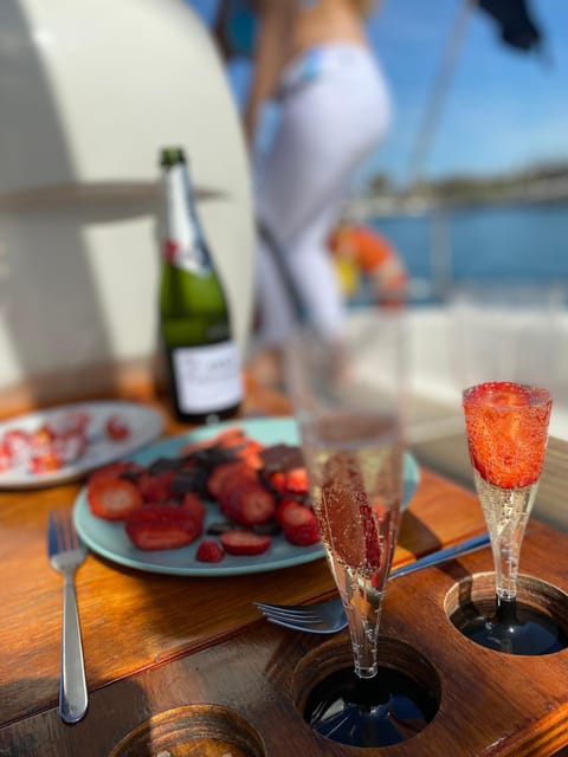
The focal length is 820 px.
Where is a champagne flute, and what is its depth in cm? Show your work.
Pixel: (354, 493)
Endpoints: (350, 319), (361, 745)
Span in the image = √((361 − 350)² + (745 − 319)²) = 426 px
Actual span ≈ 20.3 cm
Distance from the camera = focal length × actual span / span in the image = 820 × 20.3 / 426 = 39.1 cm
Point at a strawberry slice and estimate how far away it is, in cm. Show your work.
Pixel: (507, 432)
Endpoints: (501, 381), (514, 487)
Span in the image = √((514 − 501)² + (487 − 381)²) = 107 px
Actual span ≈ 5.5 cm
Distance from the camera = focal length × actual span / span in the image = 820 × 5.5 / 107 = 42.1 cm
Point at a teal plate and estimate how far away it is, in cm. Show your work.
Pixel: (186, 555)
Endpoints: (84, 541), (418, 467)
Span in the image = √((418 − 84)² + (541 − 467)²) = 342 px
Actual span ≈ 22.0 cm
Distance from the camera = focal length × actual span / span in the image = 820 × 22.0 / 342 = 52.7 cm
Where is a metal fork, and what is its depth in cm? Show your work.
Pixel: (335, 608)
Endpoints: (271, 622), (486, 539)
Span in the image = √((486 − 271)² + (622 − 539)²) = 230 px
Actual span ≈ 12.8 cm
Distance from the camera = focal length × actual span / span in the image = 820 × 12.8 / 230 = 45.6 cm
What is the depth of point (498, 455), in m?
0.419
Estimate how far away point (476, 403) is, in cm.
41.9
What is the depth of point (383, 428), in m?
0.346
